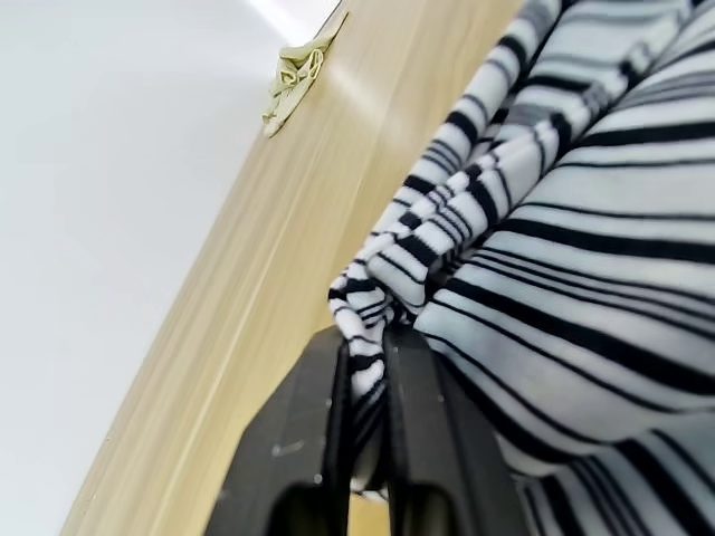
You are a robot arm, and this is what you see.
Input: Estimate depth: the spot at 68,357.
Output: about 54.6 centimetres
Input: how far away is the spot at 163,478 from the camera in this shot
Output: about 29.1 centimetres
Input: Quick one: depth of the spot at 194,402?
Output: about 30.9 centimetres
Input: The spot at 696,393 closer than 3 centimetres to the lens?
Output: no
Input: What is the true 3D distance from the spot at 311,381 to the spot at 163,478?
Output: about 30.9 centimetres
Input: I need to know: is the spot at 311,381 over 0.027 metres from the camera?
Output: yes
